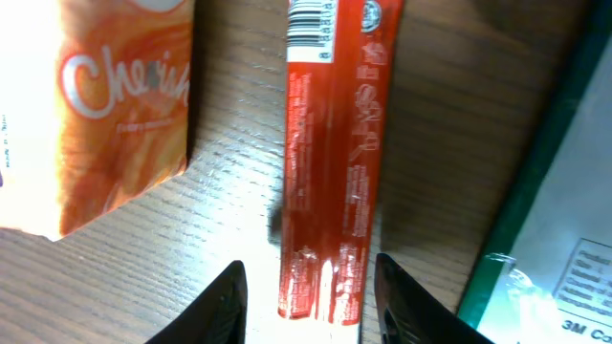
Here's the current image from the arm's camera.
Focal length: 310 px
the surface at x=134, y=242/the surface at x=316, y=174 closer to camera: surface at x=316, y=174
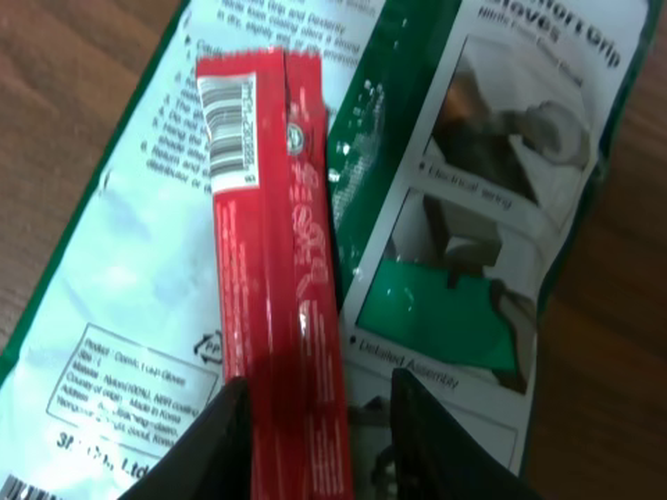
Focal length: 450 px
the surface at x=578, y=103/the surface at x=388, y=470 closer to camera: surface at x=388, y=470
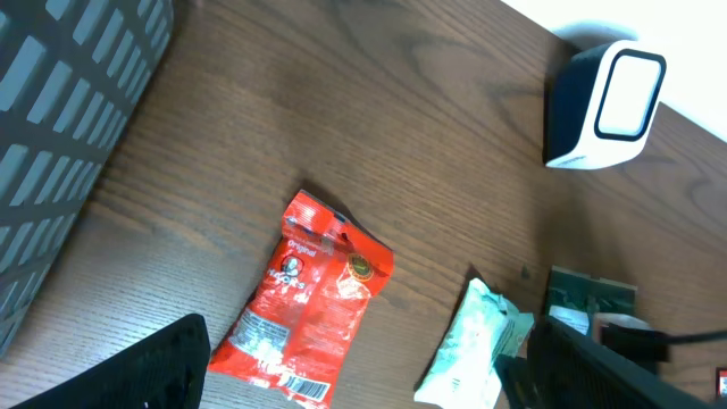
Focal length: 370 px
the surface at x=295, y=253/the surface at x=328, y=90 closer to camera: surface at x=295, y=253
